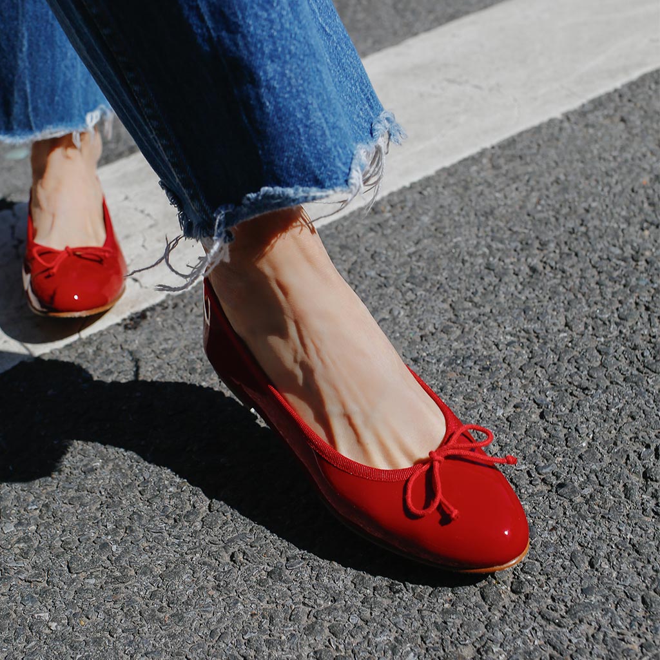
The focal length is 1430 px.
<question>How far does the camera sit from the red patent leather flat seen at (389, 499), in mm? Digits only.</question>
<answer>701</answer>
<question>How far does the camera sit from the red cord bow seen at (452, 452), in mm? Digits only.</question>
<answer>710</answer>
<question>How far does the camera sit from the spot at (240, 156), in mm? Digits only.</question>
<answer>649</answer>
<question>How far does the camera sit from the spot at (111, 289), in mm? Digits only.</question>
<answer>944</answer>
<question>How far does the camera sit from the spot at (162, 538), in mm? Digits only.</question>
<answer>743</answer>
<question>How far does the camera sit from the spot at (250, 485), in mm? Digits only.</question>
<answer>771</answer>
